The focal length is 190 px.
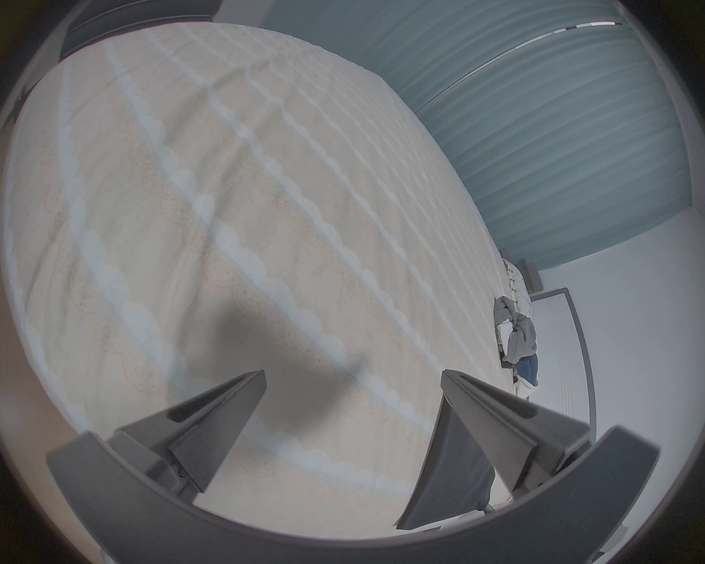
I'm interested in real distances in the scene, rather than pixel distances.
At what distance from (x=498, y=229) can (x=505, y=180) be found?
42.5 cm

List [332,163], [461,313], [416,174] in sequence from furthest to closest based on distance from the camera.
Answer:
1. [416,174]
2. [461,313]
3. [332,163]

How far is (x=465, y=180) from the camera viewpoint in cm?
119.0

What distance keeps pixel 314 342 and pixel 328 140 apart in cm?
24.4

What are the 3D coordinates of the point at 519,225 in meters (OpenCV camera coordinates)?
(1.369, -0.460, 1.198)

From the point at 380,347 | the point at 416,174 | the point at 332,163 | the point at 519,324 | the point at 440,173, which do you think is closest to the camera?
the point at 380,347

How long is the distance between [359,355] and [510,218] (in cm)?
173.8

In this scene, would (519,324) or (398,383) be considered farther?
(519,324)

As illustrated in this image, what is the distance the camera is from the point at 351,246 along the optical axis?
186 millimetres

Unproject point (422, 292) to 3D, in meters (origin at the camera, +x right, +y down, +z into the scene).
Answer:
(0.096, 0.014, 0.248)

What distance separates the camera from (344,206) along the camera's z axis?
19.7 centimetres

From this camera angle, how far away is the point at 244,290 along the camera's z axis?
0.112 m

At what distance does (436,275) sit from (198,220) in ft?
1.008

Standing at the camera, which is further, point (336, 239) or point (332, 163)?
point (332, 163)

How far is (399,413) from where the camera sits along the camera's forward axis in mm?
165

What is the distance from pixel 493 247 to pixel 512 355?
800 millimetres

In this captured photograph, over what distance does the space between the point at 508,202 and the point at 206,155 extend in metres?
1.739

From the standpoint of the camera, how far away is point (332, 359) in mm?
138

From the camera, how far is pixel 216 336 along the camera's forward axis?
9.4 centimetres

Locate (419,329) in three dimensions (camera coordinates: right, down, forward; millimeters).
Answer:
(83, 58, 222)

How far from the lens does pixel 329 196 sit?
0.186m

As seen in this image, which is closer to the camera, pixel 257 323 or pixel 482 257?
pixel 257 323

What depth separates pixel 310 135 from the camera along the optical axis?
0.638ft
